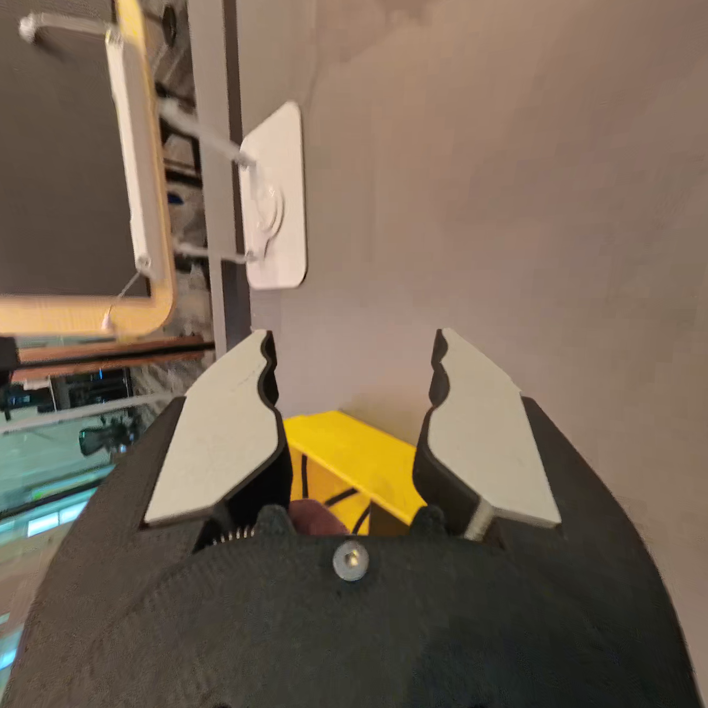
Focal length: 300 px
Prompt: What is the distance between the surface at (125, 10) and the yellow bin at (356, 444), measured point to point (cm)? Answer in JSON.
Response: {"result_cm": 46.2}

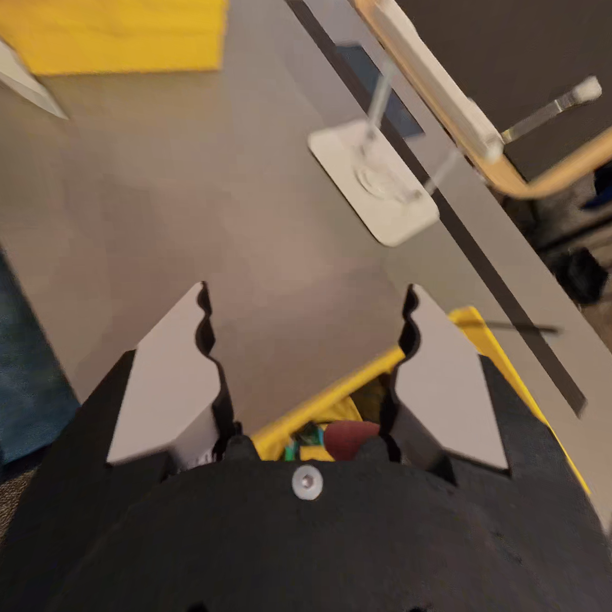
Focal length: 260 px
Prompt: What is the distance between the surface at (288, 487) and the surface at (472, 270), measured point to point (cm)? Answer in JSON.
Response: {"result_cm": 51.7}

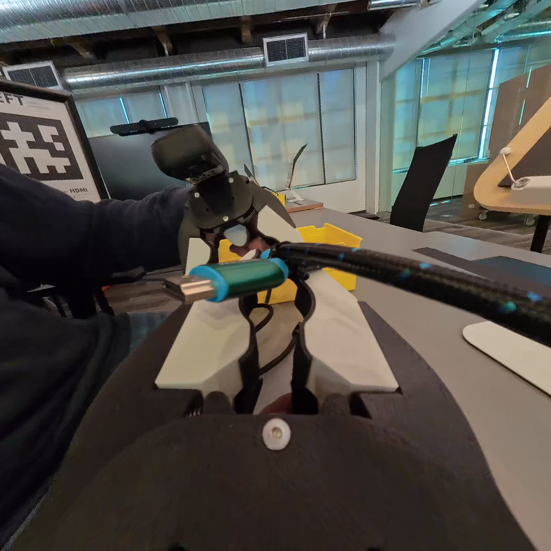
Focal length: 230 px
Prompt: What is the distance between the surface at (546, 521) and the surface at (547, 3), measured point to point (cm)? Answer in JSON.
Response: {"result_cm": 616.0}

